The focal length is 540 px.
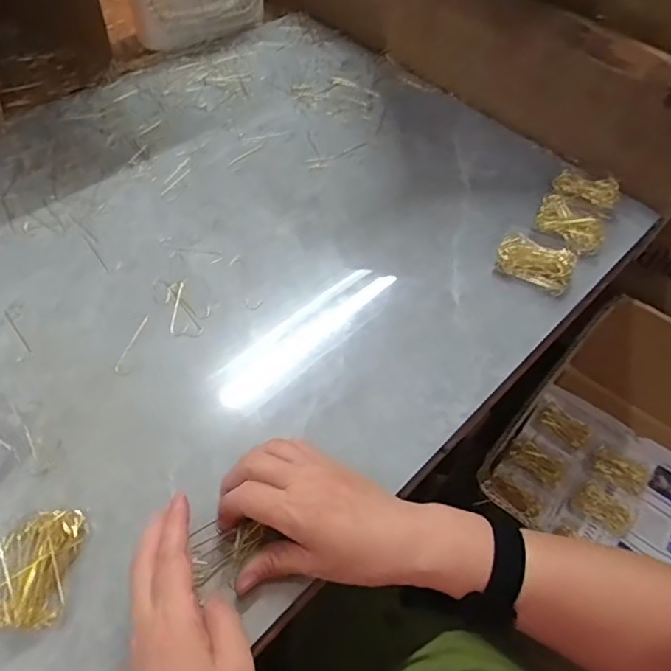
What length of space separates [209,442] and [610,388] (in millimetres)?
585

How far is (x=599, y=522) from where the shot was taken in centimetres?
71.8

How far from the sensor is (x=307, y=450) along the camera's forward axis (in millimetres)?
383

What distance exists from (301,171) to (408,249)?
0.162 meters

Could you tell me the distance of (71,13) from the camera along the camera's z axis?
0.675 meters

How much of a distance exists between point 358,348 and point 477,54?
0.462 meters

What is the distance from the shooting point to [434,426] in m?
0.440

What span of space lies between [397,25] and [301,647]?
796 millimetres

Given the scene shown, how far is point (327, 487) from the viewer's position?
354 mm

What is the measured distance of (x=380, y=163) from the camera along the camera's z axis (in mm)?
649

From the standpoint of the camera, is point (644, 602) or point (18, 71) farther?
point (18, 71)

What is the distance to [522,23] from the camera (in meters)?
0.634

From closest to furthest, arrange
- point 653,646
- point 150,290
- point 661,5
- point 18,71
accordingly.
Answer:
1. point 653,646
2. point 150,290
3. point 661,5
4. point 18,71

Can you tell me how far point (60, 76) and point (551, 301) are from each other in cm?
66.1

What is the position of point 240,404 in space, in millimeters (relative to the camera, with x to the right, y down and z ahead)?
(-77, 56, 440)

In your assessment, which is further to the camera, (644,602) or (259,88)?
(259,88)

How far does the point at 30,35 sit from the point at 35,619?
2.551 ft

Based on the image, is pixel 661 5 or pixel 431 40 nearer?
pixel 661 5

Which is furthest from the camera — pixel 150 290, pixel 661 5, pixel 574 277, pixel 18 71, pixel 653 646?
pixel 18 71

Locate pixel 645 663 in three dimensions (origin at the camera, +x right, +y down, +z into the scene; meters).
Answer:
(0.186, 0.197, 0.325)

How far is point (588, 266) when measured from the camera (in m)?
0.570

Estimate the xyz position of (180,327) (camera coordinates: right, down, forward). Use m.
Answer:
(-0.136, -0.007, 0.476)

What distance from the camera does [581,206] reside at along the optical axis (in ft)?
2.002
